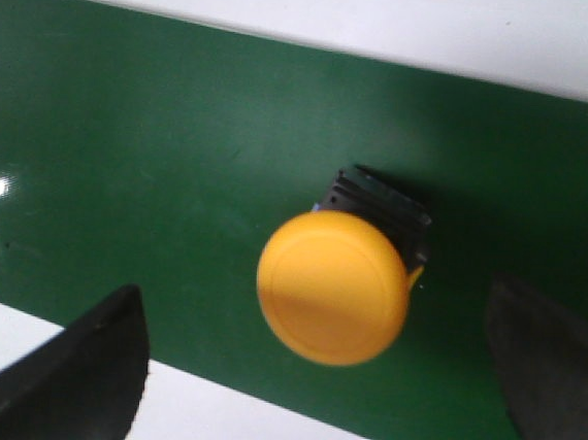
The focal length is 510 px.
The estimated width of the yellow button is 1.6 inches.
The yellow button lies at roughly 5.1 inches from the camera.
